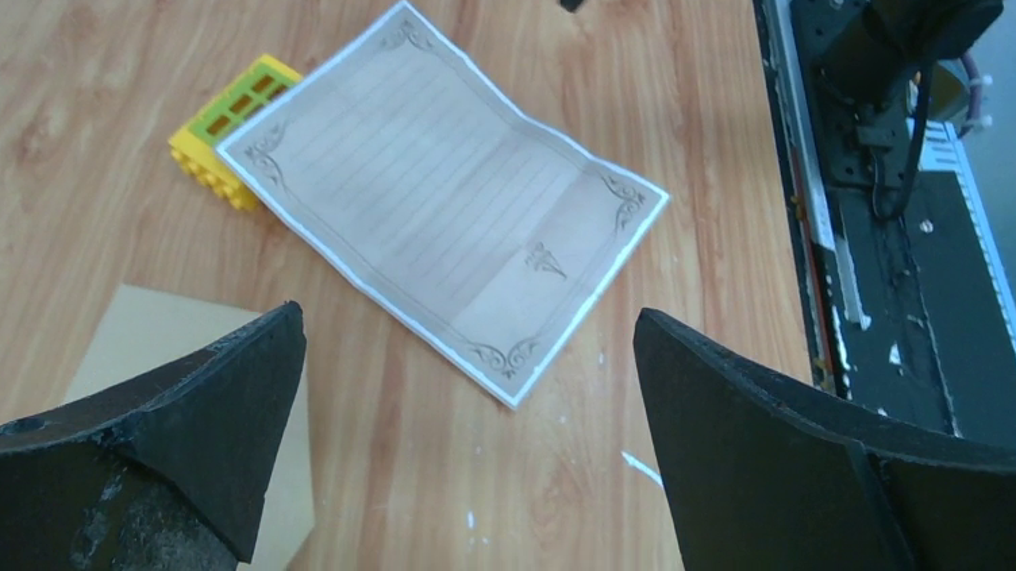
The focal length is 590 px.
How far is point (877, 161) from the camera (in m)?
0.43
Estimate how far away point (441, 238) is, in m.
0.40
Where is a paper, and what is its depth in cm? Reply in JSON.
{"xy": [481, 226], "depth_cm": 40.9}
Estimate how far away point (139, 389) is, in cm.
9.0
